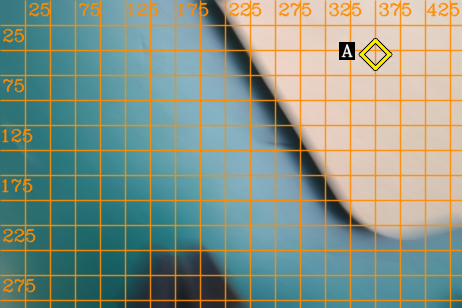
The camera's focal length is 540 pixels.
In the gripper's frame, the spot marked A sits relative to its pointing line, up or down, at 1.4 inches up.
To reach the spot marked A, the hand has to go right.
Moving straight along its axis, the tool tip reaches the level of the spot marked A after 3.3 inches.
